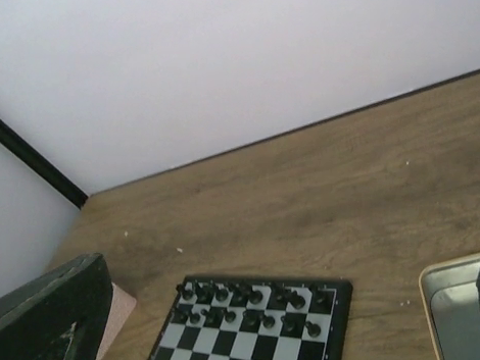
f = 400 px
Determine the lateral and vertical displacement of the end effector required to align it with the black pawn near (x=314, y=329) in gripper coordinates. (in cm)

2.8 to the right and 33.6 down

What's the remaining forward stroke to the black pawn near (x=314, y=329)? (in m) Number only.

0.256

